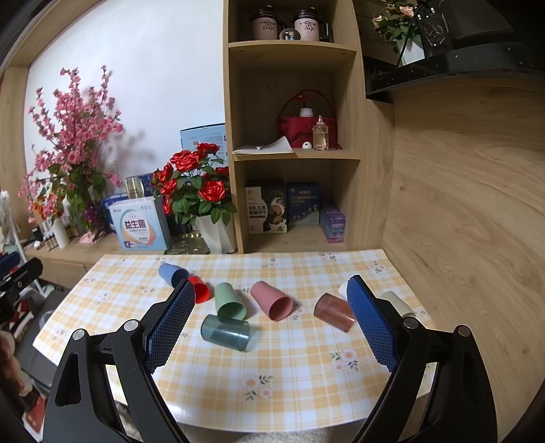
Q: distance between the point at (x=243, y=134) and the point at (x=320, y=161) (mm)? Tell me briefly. Roughly 387 mm in a straight line.
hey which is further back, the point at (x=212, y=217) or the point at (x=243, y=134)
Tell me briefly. The point at (x=243, y=134).
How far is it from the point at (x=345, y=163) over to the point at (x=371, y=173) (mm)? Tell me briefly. Looks like 148 mm.
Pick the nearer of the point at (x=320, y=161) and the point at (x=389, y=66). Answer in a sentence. The nearer one is the point at (x=389, y=66).
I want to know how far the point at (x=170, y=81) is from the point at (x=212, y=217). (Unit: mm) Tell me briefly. Roughly 798 mm in a straight line.
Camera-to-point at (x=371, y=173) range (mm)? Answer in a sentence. Its depth is about 638 mm.
